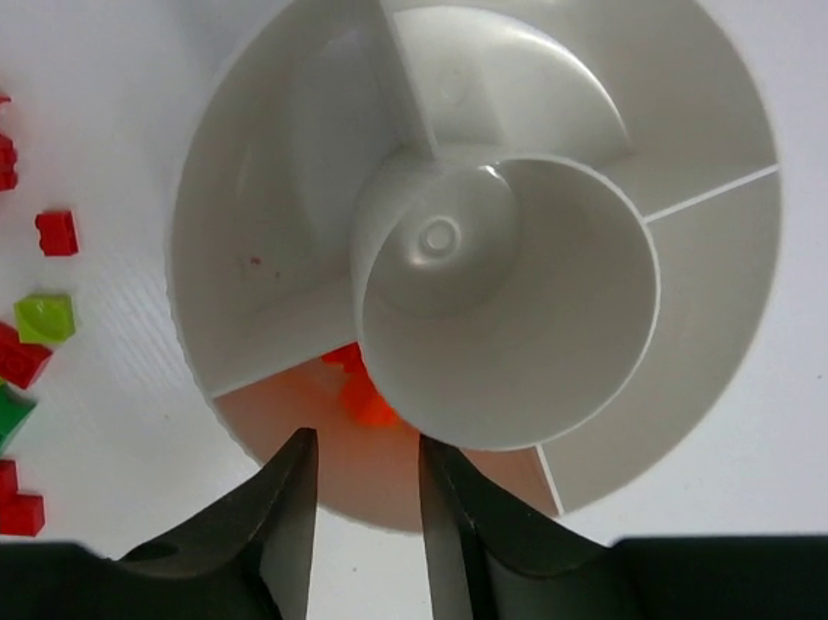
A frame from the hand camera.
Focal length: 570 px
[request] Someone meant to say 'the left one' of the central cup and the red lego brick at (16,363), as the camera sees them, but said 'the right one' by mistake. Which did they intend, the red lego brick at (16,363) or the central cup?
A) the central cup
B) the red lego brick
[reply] B
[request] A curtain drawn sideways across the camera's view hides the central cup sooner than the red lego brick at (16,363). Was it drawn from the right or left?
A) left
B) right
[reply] B
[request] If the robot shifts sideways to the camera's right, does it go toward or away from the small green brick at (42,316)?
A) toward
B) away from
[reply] B
